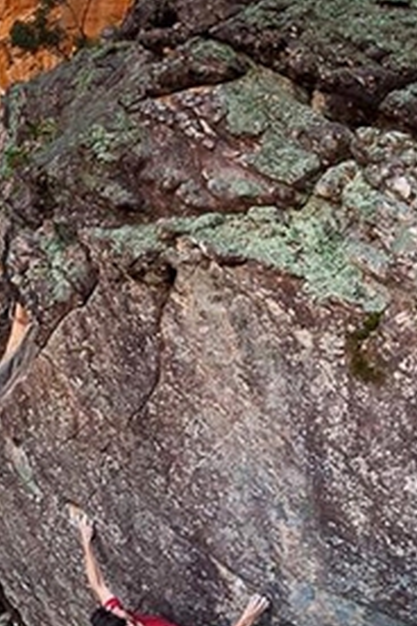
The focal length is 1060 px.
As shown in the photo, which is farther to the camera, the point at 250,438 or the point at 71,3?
the point at 71,3

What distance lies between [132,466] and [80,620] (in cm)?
147

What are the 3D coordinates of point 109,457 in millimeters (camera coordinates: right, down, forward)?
(-616, 900, 6566)

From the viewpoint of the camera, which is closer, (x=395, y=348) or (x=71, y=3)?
(x=395, y=348)

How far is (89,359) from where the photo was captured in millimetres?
6597

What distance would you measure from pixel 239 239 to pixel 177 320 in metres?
0.59

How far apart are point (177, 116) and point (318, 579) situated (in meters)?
2.95

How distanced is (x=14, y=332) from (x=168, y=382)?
2.30 metres

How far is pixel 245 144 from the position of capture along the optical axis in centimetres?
650

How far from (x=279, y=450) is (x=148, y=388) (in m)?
0.89

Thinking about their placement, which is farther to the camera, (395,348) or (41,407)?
(41,407)

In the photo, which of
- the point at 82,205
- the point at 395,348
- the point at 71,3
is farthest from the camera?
the point at 71,3

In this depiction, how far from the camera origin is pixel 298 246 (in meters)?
6.10

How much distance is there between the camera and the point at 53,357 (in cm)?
678

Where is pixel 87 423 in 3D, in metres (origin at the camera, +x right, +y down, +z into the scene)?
(-0.77, 0.69, 6.64)

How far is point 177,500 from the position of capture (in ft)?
20.9

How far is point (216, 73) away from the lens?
6.77m

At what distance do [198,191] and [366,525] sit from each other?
2.19 meters

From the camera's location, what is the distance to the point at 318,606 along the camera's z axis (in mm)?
6231

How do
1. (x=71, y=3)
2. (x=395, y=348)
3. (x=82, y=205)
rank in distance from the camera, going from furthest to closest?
1. (x=71, y=3)
2. (x=82, y=205)
3. (x=395, y=348)

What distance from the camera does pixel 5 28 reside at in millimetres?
37839

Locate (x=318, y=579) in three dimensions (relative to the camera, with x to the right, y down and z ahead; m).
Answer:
(0.64, 1.55, 6.16)

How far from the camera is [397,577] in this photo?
5.99 metres
